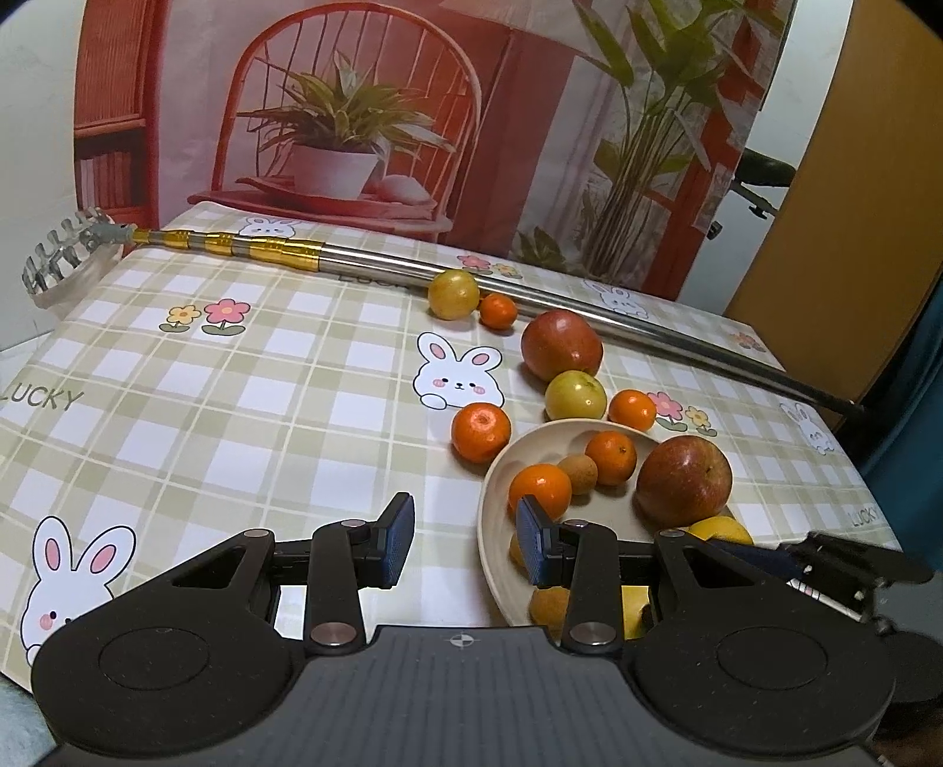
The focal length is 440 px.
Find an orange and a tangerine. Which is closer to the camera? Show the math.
Orange: pixel (479, 427), depth ≈ 27.5 cm
Tangerine: pixel (541, 480), depth ≈ 24.5 cm
Comparison: 24.5 < 27.5
Closer: tangerine
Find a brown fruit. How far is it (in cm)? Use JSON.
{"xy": [685, 478], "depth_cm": 24.5}
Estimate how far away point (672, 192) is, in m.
0.70
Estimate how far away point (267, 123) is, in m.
0.55
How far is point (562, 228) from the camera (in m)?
0.74
